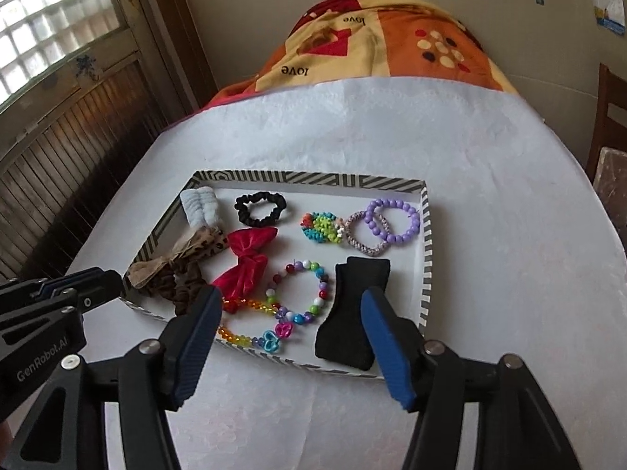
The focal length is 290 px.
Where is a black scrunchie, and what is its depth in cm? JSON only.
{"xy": [241, 204], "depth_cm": 37.9}
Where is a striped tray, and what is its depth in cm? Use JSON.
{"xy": [292, 183], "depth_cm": 38.1}
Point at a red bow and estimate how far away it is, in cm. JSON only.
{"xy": [238, 280], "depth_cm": 29.3}
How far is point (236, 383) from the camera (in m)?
0.233
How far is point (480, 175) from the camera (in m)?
0.340
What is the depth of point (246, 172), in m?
0.393
